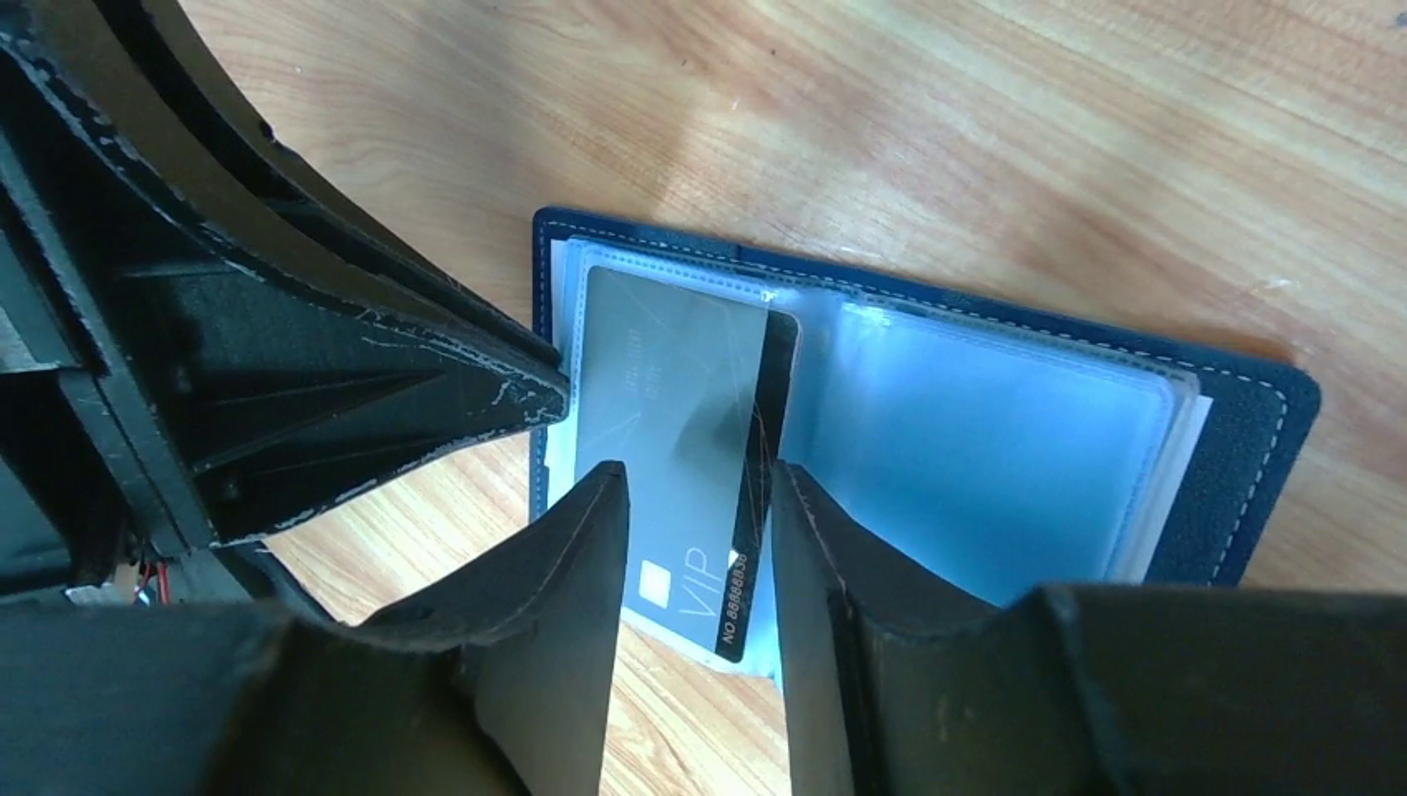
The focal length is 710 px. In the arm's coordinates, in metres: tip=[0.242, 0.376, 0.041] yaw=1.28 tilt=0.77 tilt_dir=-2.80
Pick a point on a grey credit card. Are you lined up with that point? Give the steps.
Grey credit card: at (681, 431)
Spot straight below the gripper: (700, 459)
Gap right in the image ≈ -0.005 m
Gap up in the image ≈ 0.006 m
Image right, in the arm's axes = (cos(yaw), sin(yaw)) = (cos(1.28), sin(1.28)) = (0.287, 0.958)
Image up, in the arm's axes = (-sin(yaw), cos(yaw)) = (-0.958, 0.287)
Move = gap right × image right + gap up × image up = -0.005 × (0.287, 0.958) + 0.006 × (-0.958, 0.287) = (-0.007, -0.003) m
New position = tip + move = (0.242, 0.376) + (-0.007, -0.003) = (0.235, 0.373) m
Length of the move = √((-0.007)² + (-0.003)²) = 0.008 m
Lined up (within 0.02 m)? 0.008 < 0.02, so yes
